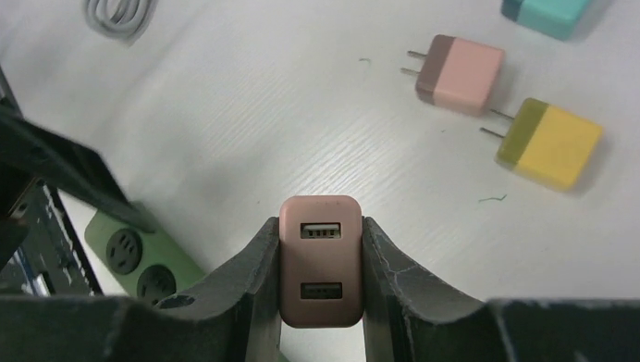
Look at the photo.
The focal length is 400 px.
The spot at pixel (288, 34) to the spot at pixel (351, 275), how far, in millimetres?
257 millimetres
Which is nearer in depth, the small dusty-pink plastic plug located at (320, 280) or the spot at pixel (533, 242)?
The small dusty-pink plastic plug located at (320, 280)
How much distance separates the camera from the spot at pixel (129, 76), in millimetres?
388 millimetres
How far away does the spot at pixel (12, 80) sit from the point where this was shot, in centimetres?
45.6 centimetres
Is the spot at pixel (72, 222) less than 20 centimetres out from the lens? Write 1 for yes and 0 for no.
0
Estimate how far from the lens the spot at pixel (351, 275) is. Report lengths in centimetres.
12.2 centimetres
